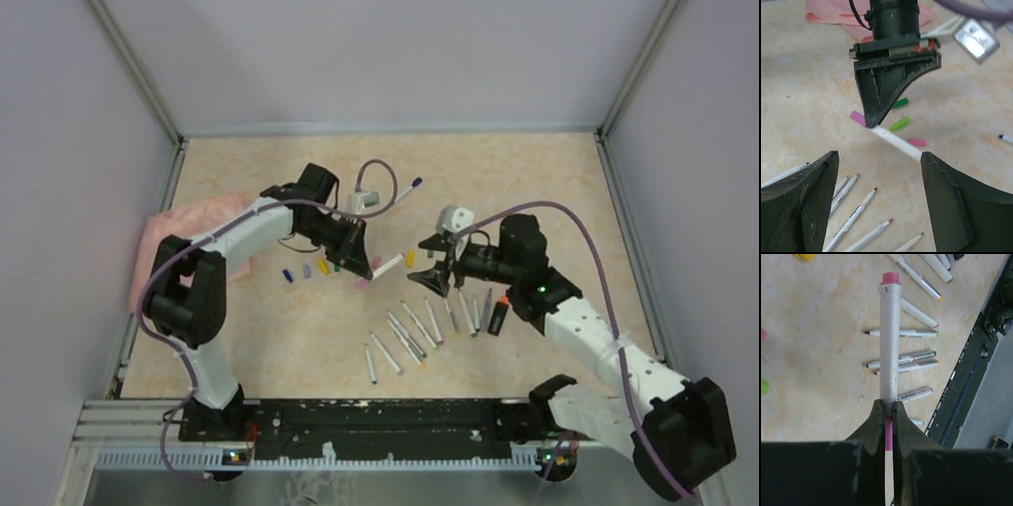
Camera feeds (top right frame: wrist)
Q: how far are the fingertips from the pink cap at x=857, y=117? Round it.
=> roughly 15 centimetres
